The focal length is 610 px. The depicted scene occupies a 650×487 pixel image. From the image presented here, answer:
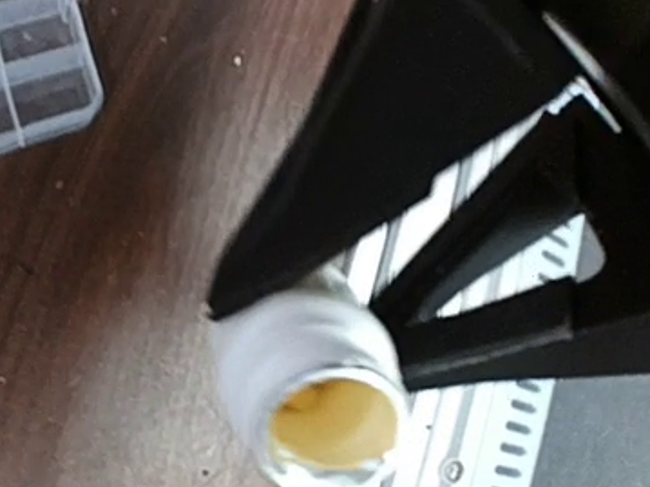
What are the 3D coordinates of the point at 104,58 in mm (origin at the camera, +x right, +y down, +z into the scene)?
(-86, -73, 221)

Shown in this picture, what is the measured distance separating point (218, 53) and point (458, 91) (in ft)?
0.656

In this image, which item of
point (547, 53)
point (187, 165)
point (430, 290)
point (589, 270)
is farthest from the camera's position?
point (589, 270)

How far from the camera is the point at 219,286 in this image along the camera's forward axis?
0.330 ft

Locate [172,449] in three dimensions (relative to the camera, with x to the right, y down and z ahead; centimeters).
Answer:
(-5.7, 7.6, 21.3)

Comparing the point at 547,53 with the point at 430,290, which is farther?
the point at 430,290

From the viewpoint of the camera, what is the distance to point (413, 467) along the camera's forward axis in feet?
0.824

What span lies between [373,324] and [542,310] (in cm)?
2.6

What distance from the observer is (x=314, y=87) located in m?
0.258

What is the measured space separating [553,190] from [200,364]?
155 millimetres

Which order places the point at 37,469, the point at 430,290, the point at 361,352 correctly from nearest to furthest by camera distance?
the point at 361,352 < the point at 430,290 < the point at 37,469

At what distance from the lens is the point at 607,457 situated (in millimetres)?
303

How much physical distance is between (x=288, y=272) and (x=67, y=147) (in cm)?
15.6

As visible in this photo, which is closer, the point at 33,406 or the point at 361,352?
the point at 361,352

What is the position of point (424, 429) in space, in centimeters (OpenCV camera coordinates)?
(4.4, 8.1, 25.6)

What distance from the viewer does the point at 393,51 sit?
0.201 ft

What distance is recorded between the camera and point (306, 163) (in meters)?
0.078

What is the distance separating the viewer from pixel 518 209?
11.4cm

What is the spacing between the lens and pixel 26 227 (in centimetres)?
20.1

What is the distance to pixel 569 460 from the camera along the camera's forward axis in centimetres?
29.0

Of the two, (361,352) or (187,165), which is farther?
(187,165)

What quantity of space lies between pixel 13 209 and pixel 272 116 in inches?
4.31
